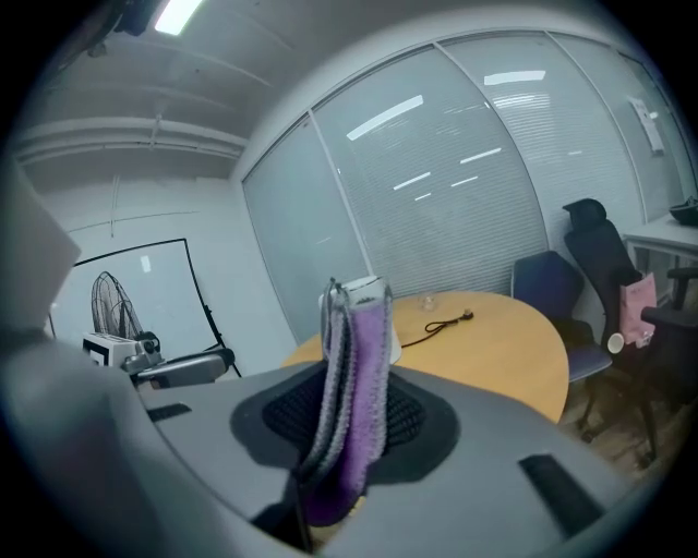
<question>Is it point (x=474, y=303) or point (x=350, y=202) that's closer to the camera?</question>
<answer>That would be point (x=474, y=303).</answer>
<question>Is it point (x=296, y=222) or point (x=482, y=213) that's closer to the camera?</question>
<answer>That would be point (x=482, y=213).</answer>
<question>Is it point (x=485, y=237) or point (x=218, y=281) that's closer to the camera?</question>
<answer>That would be point (x=485, y=237).</answer>
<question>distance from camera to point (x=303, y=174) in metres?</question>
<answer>Somewhere near 1.135 m.</answer>
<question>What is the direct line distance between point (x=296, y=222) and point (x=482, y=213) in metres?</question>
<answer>My estimate is 1.278 m.</answer>
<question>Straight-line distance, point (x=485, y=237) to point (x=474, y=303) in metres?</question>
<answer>I'd say 0.400 m.</answer>
